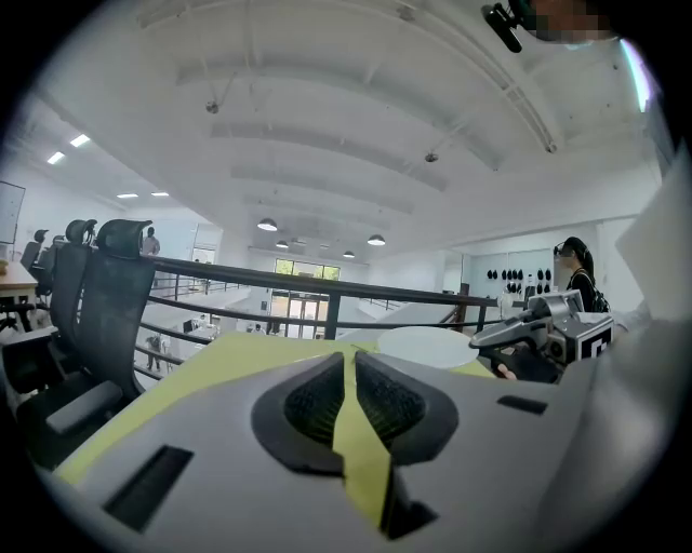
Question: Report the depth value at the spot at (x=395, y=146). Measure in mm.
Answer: 2644 mm

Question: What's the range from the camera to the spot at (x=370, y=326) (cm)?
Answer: 92.2 cm

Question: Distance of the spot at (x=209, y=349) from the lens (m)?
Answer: 0.396 m

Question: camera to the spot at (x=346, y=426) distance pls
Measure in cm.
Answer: 23.9 cm

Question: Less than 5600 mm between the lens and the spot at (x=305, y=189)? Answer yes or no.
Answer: yes

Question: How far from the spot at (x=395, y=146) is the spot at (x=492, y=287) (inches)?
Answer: 175.6 in

